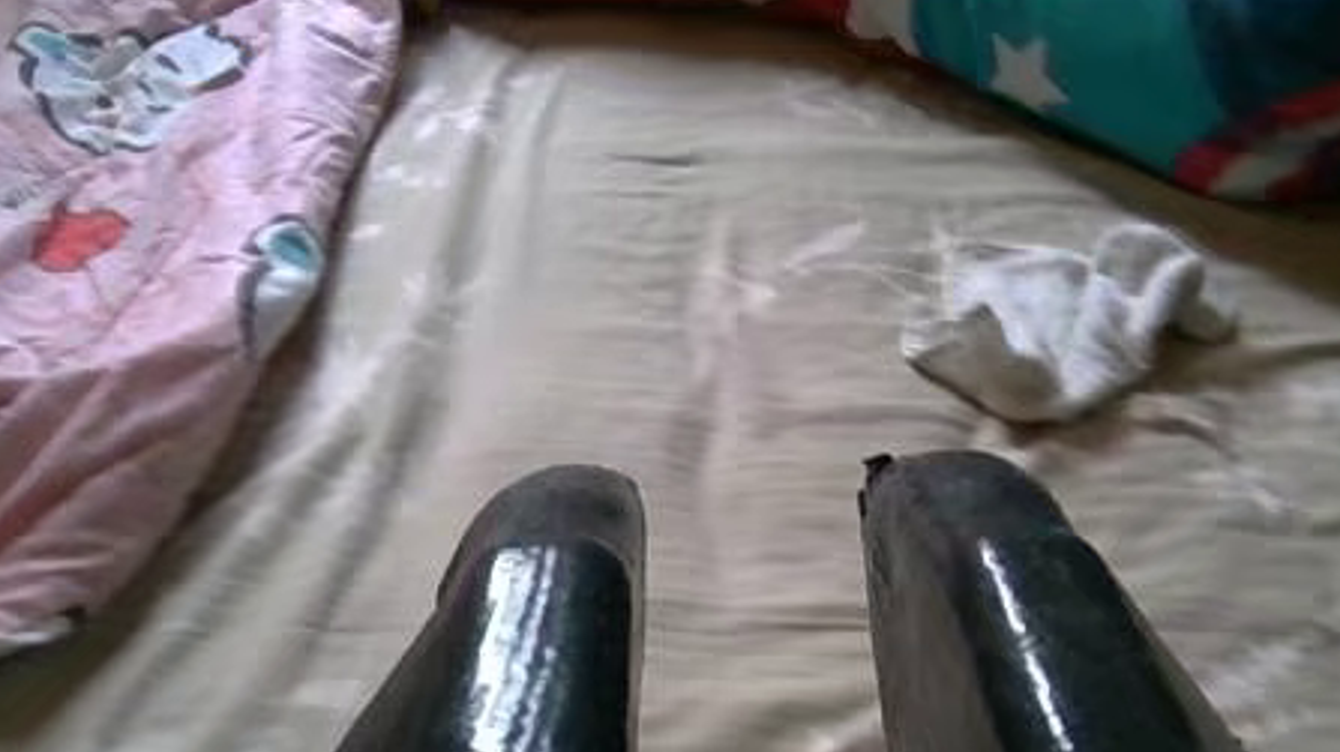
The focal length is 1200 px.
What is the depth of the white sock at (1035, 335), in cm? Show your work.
True span ≈ 19.1 cm
Endpoints: (912, 366), (1215, 291)
Apparent span = sqrt((1215 - 912)^2 + (366 - 291)^2) = 312 px
Distance = focal length * true span / apparent span = 1200 * 19.1 / 312 = 73.5 cm
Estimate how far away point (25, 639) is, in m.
0.503
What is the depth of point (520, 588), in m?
0.070
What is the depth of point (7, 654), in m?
0.503
